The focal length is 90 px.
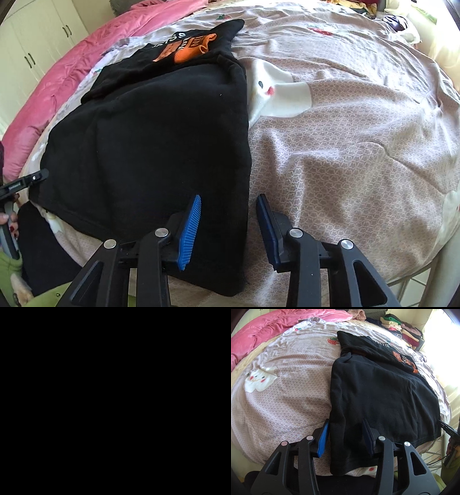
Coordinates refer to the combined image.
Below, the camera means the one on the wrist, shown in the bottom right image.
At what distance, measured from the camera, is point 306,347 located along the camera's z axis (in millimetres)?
215

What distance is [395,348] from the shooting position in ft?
1.302

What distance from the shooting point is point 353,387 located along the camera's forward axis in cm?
14.0

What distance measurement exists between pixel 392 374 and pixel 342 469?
8.38 inches

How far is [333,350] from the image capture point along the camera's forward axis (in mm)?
226

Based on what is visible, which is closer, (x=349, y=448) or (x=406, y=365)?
(x=349, y=448)

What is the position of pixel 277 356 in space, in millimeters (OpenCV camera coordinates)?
(-205, -132, 182)

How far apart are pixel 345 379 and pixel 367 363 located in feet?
0.253

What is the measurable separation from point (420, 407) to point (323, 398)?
236 millimetres

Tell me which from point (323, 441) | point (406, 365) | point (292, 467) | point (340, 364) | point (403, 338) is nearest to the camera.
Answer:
point (292, 467)

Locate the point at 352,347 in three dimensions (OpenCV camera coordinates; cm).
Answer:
(2.0, -14.2, 20.7)

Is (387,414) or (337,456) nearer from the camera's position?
(337,456)

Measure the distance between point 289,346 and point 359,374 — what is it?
0.850 ft

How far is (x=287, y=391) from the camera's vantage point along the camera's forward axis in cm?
11.8

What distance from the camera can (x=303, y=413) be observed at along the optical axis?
0.365 feet

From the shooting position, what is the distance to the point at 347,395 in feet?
0.432
